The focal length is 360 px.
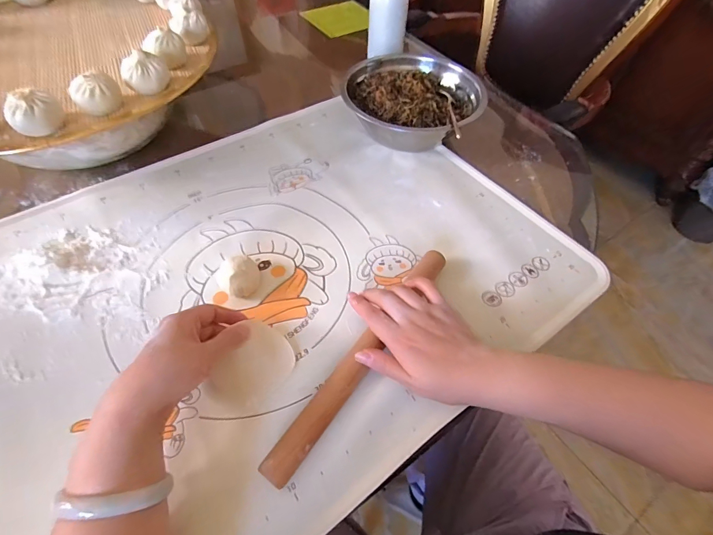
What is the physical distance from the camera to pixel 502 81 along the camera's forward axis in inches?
44.41

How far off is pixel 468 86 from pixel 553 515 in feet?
1.864

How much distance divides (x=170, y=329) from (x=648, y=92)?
73.30 inches

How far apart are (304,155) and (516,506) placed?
0.537m

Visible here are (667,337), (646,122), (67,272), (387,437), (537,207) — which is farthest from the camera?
(646,122)

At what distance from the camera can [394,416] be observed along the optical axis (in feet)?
1.074

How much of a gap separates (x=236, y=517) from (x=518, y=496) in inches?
13.70

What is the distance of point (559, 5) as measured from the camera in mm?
910

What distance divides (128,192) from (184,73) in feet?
0.560

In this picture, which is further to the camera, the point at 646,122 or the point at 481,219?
the point at 646,122

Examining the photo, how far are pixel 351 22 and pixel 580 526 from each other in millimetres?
941

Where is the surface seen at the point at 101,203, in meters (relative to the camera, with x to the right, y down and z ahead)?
(-0.332, -0.084, 0.472)

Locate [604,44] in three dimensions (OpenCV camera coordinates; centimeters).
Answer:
(58.7, -52.8, 85.9)

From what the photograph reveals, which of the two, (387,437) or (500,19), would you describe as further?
(500,19)

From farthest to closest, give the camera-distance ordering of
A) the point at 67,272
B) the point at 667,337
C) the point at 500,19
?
the point at 667,337, the point at 500,19, the point at 67,272

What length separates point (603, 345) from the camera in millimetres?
1201

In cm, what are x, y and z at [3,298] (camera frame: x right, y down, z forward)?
(-37.7, 3.3, 38.8)

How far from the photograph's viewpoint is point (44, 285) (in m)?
0.395

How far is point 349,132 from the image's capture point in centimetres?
56.5

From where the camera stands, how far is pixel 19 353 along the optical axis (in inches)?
13.80

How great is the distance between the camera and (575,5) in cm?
87.9

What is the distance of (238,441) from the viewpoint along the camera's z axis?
313mm

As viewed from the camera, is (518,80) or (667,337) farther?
(667,337)
